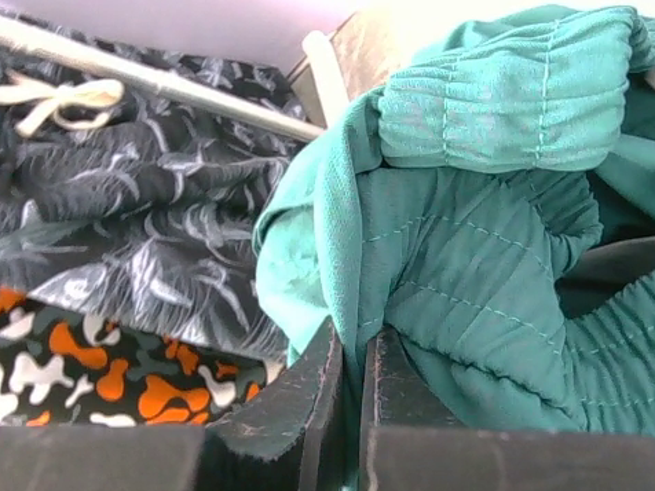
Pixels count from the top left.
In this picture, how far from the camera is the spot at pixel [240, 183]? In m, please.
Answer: The depth is 0.573 meters.
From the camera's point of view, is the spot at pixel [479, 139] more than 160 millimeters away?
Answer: nope
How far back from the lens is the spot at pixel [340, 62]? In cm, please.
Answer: Approximately 71.6 centimeters.
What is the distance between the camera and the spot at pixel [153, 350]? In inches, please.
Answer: Close to 21.8 inches.
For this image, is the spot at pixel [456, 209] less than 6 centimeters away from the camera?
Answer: nope
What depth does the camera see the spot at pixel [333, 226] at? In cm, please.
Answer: Roughly 11.8 centimeters.
